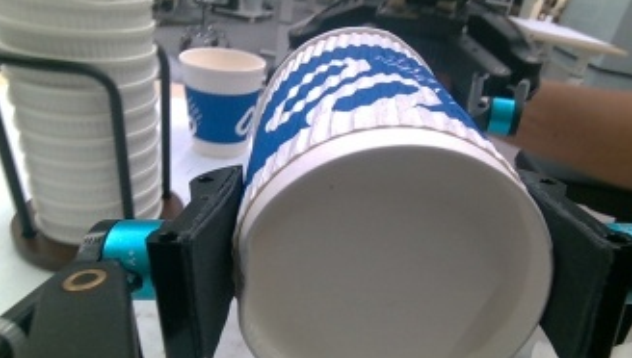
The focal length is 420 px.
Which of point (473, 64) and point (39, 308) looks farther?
point (473, 64)

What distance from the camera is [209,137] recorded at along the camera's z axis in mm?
411

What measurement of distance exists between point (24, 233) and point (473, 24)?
0.296 meters

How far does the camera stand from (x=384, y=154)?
0.221 feet

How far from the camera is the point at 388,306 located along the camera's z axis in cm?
8.1

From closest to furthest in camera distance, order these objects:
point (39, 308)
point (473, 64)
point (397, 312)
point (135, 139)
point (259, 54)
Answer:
point (39, 308), point (397, 312), point (473, 64), point (135, 139), point (259, 54)

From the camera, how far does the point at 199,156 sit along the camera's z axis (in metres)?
0.420

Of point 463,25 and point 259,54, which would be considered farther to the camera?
point 259,54

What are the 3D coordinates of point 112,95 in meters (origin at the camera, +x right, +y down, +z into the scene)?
(-0.105, -0.043, 0.220)

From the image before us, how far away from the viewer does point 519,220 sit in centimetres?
7.2

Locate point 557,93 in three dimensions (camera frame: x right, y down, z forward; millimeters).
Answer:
(197, -70, 333)

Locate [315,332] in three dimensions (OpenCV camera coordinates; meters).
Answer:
(0.000, 0.031, 0.083)

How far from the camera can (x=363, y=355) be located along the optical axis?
8.5cm

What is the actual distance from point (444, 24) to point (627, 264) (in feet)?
0.583

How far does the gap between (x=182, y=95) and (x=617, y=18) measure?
15.901 ft

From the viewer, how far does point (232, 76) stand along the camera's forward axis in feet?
1.248

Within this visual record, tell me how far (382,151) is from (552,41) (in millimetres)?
2898

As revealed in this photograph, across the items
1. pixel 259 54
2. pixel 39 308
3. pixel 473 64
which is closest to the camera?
pixel 39 308

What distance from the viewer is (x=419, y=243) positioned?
0.247ft

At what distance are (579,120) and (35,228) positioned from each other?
0.407 m

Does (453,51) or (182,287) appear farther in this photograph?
(453,51)

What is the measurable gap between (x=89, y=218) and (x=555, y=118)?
0.352 meters

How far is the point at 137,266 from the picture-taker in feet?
0.265
